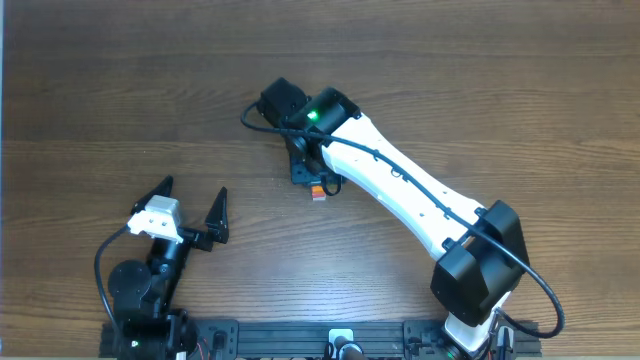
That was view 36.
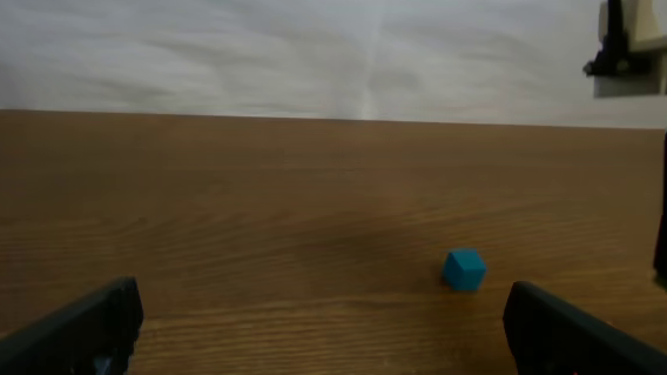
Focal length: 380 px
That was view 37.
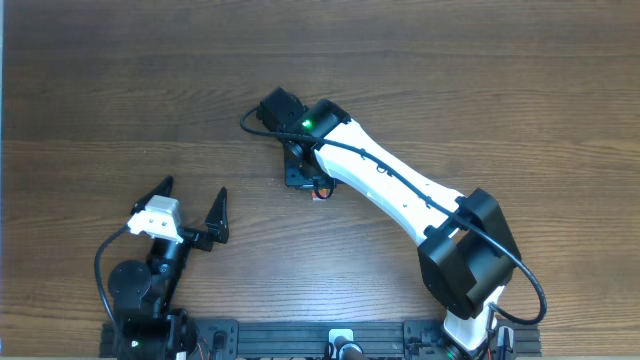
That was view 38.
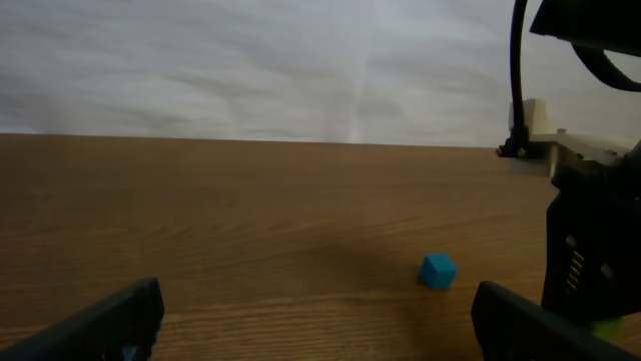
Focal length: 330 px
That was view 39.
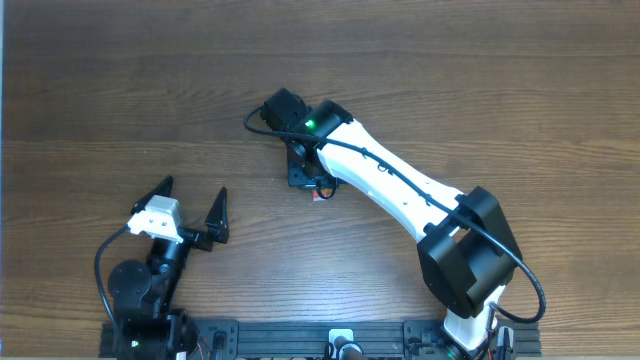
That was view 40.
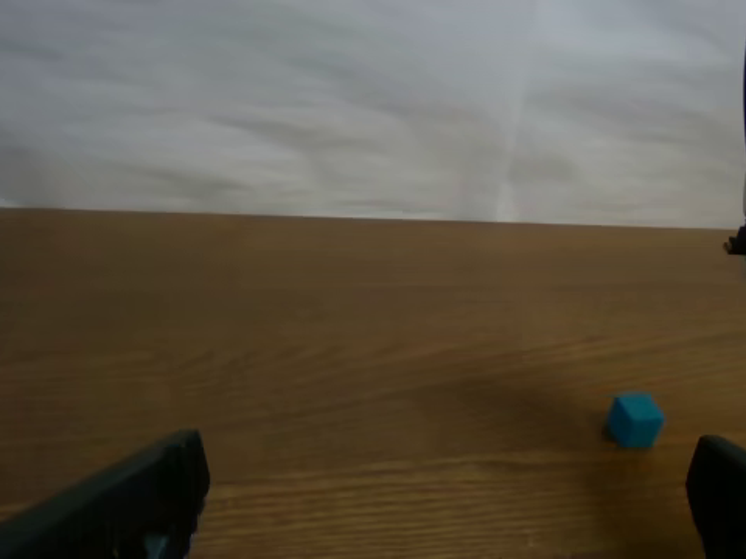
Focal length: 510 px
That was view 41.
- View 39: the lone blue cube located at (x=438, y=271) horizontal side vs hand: right
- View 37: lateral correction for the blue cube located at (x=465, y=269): right
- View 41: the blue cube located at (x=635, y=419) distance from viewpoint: 34.1 centimeters
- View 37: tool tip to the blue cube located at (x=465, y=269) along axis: 20.0 centimeters
